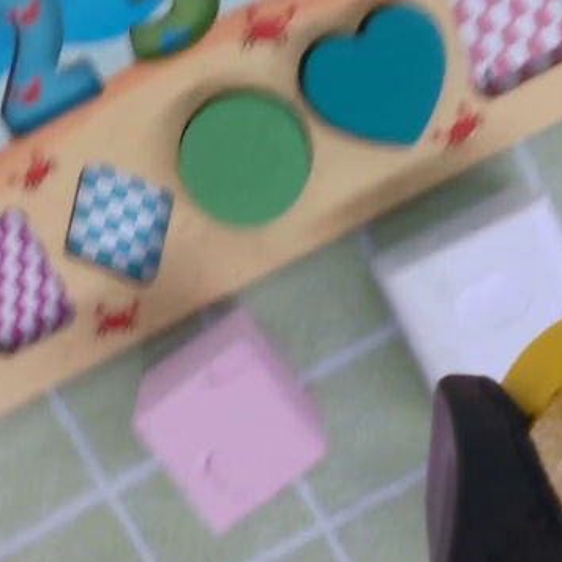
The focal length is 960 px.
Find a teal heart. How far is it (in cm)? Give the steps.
Location: (378, 73)
Edge pixels: (321, 116), (445, 46)
Span in pixels = √((445 − 321)² + (116 − 46)²) = 142 px
Actual span ≈ 3.6 cm
Distance from the camera = focal length × actual span / span in pixels = 960 × 3.6 / 142 = 24.3 cm
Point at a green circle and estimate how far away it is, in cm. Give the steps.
Location: (245, 155)
Edge pixels: (245, 90), (245, 226)
Span in pixels = 226 − 90 = 136 px
Actual span ≈ 3.6 cm
Distance from the camera = focal length × actual span / span in pixels = 960 × 3.6 / 136 = 25.4 cm
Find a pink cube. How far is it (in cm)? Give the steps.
Location: (229, 417)
Edge pixels: (176, 351), (279, 490)
Span in pixels = √((279 − 176)² + (490 − 351)²) = 173 px
Actual span ≈ 4.5 cm
Distance from the camera = focal length × actual span / span in pixels = 960 × 4.5 / 173 = 25.0 cm
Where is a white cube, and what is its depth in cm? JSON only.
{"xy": [487, 288], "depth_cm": 23.8}
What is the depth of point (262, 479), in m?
0.23
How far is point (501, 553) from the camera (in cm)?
7.7
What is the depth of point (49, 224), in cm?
25.9
